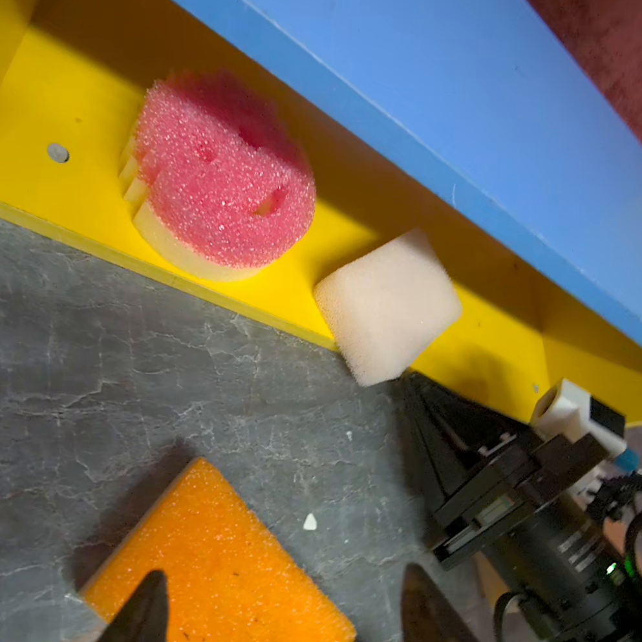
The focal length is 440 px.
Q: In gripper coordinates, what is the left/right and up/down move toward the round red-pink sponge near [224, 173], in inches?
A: Left 1.1 in / up 2.4 in.
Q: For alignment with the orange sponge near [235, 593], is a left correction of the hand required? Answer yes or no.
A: Yes.
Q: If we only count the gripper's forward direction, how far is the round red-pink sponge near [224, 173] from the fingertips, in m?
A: 0.170 m.
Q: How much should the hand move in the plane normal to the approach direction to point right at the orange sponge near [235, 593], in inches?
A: Left 0.8 in / down 3.5 in.
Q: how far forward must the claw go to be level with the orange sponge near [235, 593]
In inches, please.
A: 2.5 in.
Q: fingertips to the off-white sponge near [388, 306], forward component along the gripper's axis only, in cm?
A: 19.8 cm.
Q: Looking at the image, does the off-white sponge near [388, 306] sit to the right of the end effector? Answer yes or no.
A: Yes.
